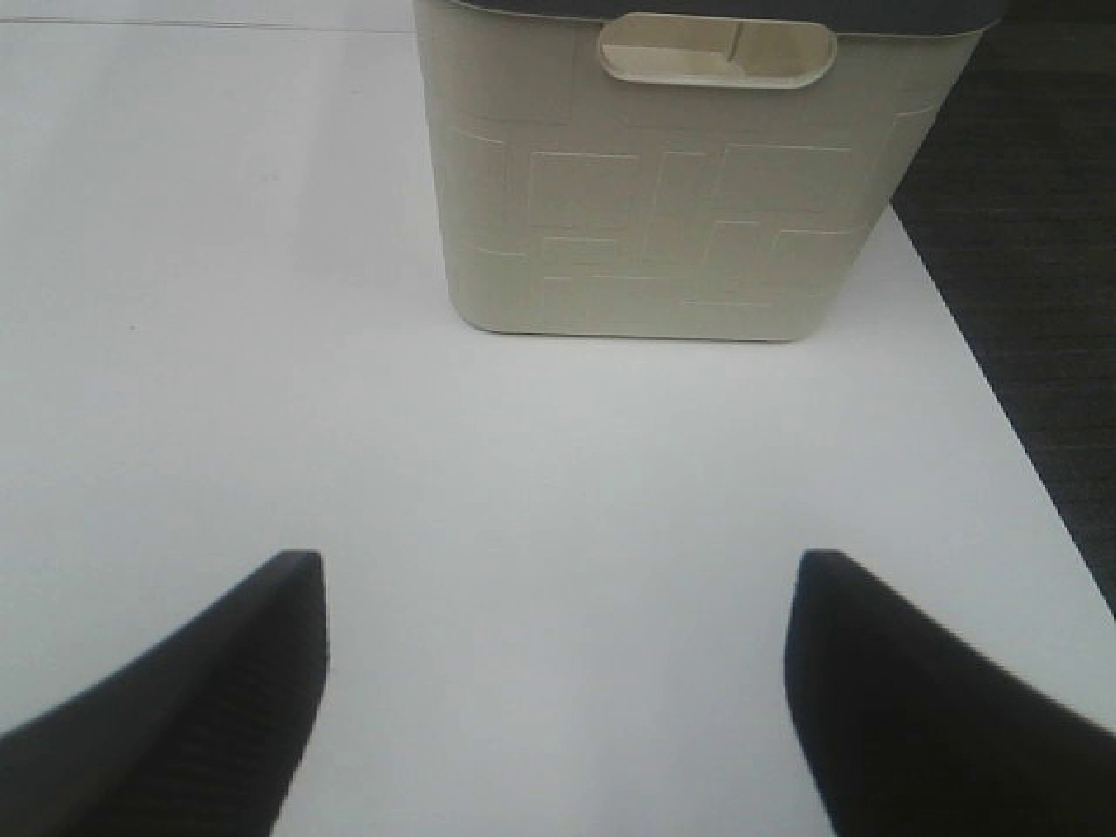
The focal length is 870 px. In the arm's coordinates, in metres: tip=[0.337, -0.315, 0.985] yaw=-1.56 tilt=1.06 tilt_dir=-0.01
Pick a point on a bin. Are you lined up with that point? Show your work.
Bin: pixel (700, 192)
Spot straight below the gripper: below the image
Gap right in the image ≈ 0.062 m
Gap up in the image ≈ 0.224 m
Image right, in the arm's axes = (cos(yaw), sin(yaw)) = (cos(-1.56), sin(-1.56)) = (0.011, -1.000)
Image up, in the arm's axes = (-sin(yaw), cos(yaw)) = (1.000, 0.011)
Move = gap right · image right + gap up · image up = 0.062 · (0.011, -1.000) + 0.224 · (1.000, 0.011) = (0.225, -0.060) m
Target = tip + move = (0.337, -0.315) + (0.225, -0.060) = (0.562, -0.375) m
Distance to move = √(0.225² + (-0.060)²) = 0.233 m
Lined up (within 0.02 m)? 0.233 ≥ 0.02, so no
